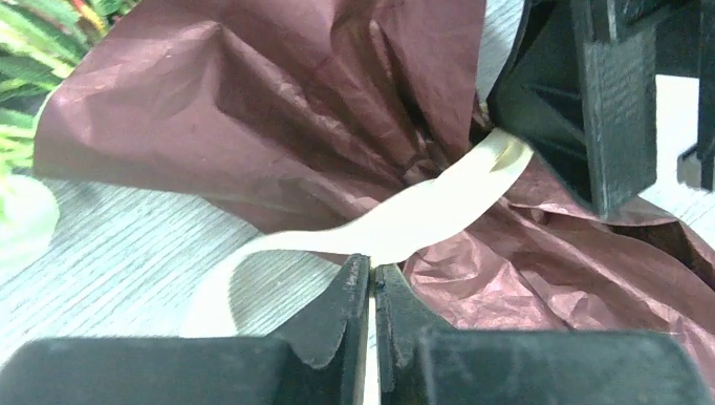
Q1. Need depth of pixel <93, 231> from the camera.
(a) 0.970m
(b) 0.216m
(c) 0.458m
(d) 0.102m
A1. b

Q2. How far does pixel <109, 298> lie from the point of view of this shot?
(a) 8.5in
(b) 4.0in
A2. a

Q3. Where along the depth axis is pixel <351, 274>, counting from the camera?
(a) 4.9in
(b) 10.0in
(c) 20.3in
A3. a

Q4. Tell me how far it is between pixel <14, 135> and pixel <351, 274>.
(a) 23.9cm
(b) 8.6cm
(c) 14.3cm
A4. c

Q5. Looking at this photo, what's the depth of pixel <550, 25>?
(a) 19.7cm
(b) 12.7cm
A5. b

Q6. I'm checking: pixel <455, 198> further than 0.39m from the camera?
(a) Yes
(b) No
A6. b

